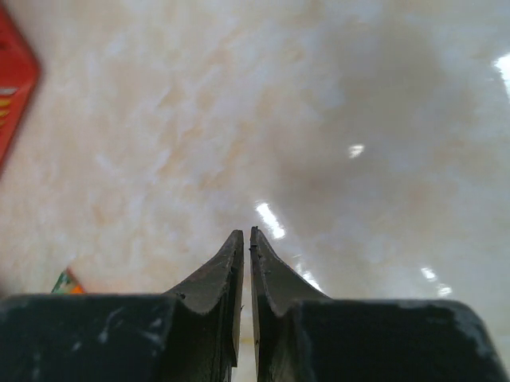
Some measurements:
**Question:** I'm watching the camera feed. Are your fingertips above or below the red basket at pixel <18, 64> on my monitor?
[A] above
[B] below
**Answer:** B

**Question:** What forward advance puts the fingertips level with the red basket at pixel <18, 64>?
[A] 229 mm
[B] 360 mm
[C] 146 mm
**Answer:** C

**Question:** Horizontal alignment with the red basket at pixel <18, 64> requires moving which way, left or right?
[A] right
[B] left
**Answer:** B

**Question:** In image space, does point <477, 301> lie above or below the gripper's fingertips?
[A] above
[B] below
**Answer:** B

